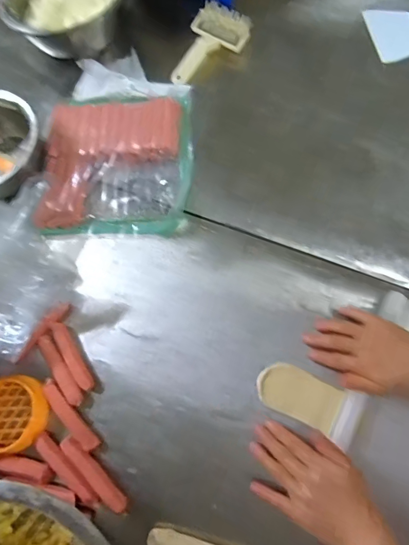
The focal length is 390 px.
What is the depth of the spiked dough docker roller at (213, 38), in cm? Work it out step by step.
Edge pixels: (214, 3), (182, 84)
Actual size: about 18.1 cm
Size in pixels = sqrt((214 - 182)^2 + (84 - 3)^2) = 87 px
Depth = focal length * actual size / size in pixels = 390 * 18.1 / 87 = 81.1 cm
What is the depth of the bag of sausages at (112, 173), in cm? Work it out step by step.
Edge pixels: (45, 166), (192, 165)
Actual size: about 26.2 cm
Size in pixels = sqrt((192 - 45)^2 + (166 - 165)^2) = 147 px
Depth = focal length * actual size / size in pixels = 390 * 26.2 / 147 = 69.5 cm
